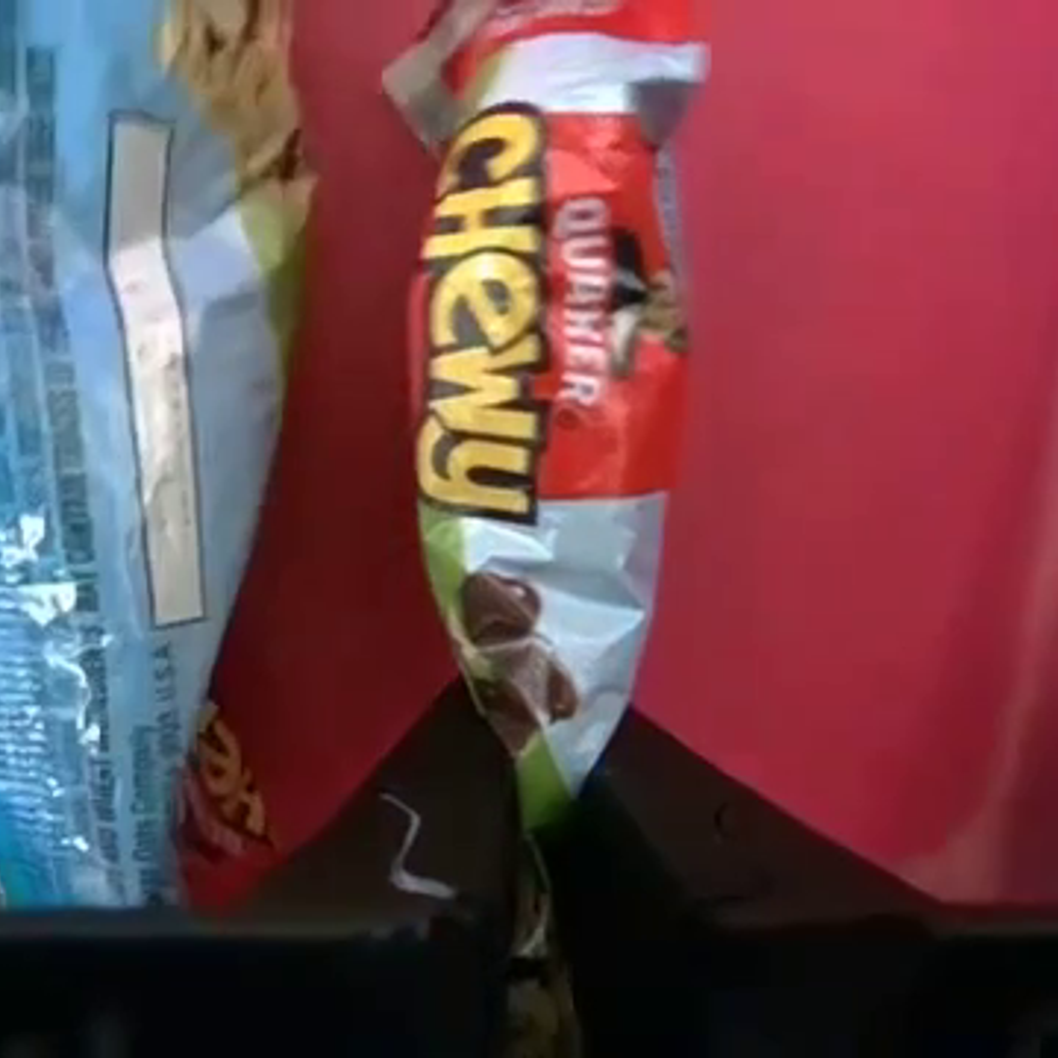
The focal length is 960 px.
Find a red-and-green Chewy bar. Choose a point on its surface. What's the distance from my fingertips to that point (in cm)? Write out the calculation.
Where the fingertips would meet: pixel (525, 703), depth ≈ 11.0 cm
Red-and-green Chewy bar: pixel (539, 386), depth ≈ 7.3 cm
Ahead = object depth - fingertip depth = 7.3 - 11.0 = -3.7 cm
Right of the fingertips ≈ -0.2 cm
Down from the fingertips ≈ -3.1 cm
Straight-line distance = √(ahead² + right² + down²) = √((-3.7)² + (-0.2)² + (-3.1)²) = 4.8 cm
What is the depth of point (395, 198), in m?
0.106
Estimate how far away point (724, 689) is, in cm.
12.5
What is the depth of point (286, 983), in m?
0.034
